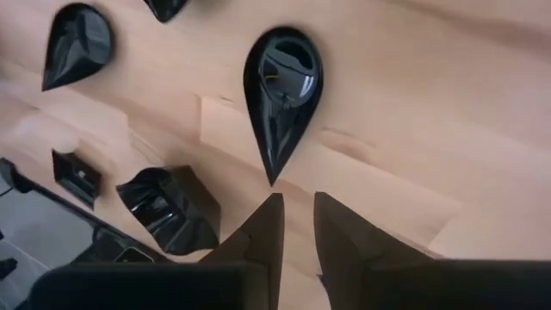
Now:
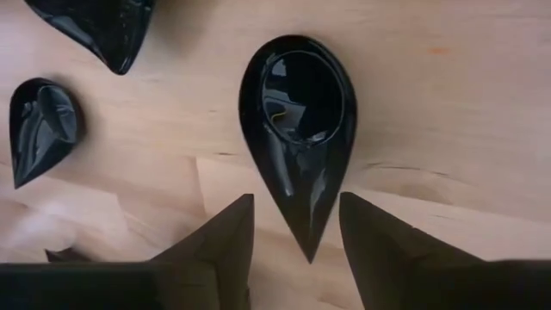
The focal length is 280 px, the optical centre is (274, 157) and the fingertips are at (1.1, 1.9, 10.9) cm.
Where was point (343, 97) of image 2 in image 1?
[315, 80]
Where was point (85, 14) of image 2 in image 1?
out of view
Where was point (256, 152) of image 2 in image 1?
[250, 103]
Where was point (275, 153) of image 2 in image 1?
[264, 107]
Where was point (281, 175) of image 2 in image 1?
[265, 124]
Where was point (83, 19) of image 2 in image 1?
out of view
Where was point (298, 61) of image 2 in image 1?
[293, 44]
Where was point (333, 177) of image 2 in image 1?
[296, 132]
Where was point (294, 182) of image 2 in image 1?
[272, 130]
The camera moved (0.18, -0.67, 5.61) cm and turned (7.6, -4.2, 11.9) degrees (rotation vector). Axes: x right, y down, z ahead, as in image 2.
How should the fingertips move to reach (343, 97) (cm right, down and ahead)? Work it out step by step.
Match in image 1: (315, 80)
Lens distortion: small
Without the rotation = (315, 80) rotated by (-7.6, 4.2, -11.9) degrees = (322, 109)
Shift in x = 322 - 343 = -21 px
Pixels from centre = 322 - 274 = 48 px
Depth = (focal length * move right - pixels from centre * move ahead) / shift = (280 * 0.18 - 48 * 5.61) / (-21) = (50.4 - 269.28) / (-21) = -218.88 / (-21) = 10.4 cm
Right of the camera = (x - centre x) * depth / focal length = (343 - 274) * 10.4 / 280 = 2.6 cm
Down from the camera = (y - centre y) * depth / focal length = (97 - 157) * 10.4 / 280 = -2.2 cm
From the fingertips = (right, down, depth) - fingertips = (2.6, -2.2, 10.4) - (1.1, 1.9, 10.9) = (1.5, -4.1, -0.5) cm
Between the fingers? no
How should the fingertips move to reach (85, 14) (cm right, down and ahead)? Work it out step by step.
Match in image 1: out of view, so can't triangulate
Estimated depth: about 11.0 cm
Right of the camera = (x - centre x) * depth / focal length = (85 - 274) * 11.0 / 280 = -7.4 cm
Down from the camera = (y - centre y) * depth / focal length = (14 - 157) * 11.0 / 280 = -5.6 cm
From the fingertips = (right, down, depth) - fingertips = (-7.4, -5.6, 11.0) - (1.1, 1.9, 10.9) = (-8.5, -7.5, 0.1) cm
Between the fingers? no
